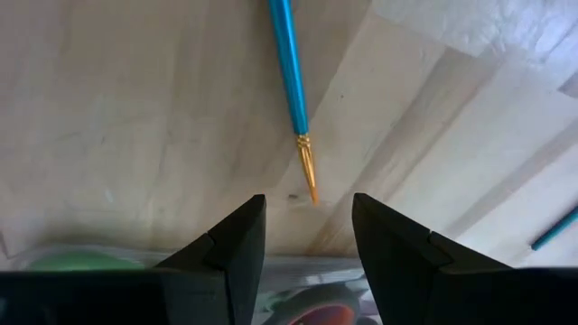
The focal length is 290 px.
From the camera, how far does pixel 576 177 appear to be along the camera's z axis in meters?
0.157

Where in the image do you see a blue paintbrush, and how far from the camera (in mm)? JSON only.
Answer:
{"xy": [291, 82], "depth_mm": 84}

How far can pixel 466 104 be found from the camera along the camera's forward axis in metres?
0.106

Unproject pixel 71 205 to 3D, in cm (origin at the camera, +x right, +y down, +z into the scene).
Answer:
(-7.8, 1.6, 10.5)

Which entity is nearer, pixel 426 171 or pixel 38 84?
pixel 38 84

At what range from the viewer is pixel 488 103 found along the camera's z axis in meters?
0.107

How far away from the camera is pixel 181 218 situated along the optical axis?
0.121m

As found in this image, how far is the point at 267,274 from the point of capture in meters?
0.151

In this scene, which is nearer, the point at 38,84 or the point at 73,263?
the point at 38,84

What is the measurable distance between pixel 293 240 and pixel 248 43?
0.101 meters

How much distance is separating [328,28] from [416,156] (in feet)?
0.226

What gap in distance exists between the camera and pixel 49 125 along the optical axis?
0.083 metres

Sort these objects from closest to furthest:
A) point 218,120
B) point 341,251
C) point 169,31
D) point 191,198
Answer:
point 169,31, point 218,120, point 191,198, point 341,251

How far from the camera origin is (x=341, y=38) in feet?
0.264

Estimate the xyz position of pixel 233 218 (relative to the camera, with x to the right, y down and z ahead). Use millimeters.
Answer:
(-15, 16, 84)

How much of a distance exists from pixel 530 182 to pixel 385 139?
102mm

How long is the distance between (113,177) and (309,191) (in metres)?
0.073

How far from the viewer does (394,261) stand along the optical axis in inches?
2.92
